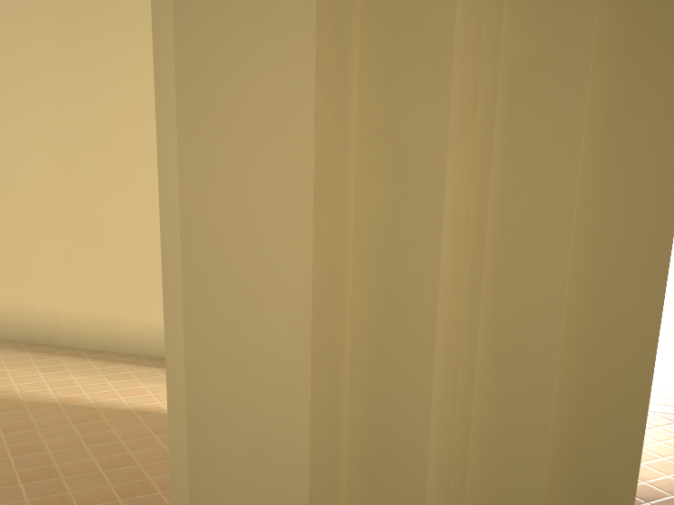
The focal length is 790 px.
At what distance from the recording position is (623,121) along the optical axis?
12.0 ft

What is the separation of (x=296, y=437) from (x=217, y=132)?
78 centimetres

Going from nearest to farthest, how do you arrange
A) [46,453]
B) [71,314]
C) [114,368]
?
[46,453], [114,368], [71,314]

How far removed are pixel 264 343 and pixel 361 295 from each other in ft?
1.29

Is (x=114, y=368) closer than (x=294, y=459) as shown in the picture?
No

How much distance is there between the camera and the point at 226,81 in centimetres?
196

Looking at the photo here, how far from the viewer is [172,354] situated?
2.49 metres

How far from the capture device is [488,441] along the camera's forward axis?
9.86 ft

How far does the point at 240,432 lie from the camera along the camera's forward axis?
6.77 feet

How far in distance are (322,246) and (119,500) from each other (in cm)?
443

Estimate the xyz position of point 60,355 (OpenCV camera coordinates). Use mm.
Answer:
(-3344, 1252, 9691)

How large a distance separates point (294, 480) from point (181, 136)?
35.7 inches

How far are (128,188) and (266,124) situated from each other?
7951 mm

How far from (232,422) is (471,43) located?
129cm

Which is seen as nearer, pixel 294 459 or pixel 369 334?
pixel 294 459

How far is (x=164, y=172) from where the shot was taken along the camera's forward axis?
242 centimetres

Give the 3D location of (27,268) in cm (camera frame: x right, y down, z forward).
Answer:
(-382, 23, 1012)

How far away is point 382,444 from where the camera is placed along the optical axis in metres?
2.32

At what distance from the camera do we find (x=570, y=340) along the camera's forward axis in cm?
384

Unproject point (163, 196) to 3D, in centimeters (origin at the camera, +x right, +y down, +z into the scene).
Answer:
(-51, -16, 243)

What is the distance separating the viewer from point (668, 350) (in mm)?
10745

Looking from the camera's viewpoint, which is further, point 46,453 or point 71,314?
point 71,314

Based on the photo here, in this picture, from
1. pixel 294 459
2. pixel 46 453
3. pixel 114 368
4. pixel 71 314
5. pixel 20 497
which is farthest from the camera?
pixel 71 314
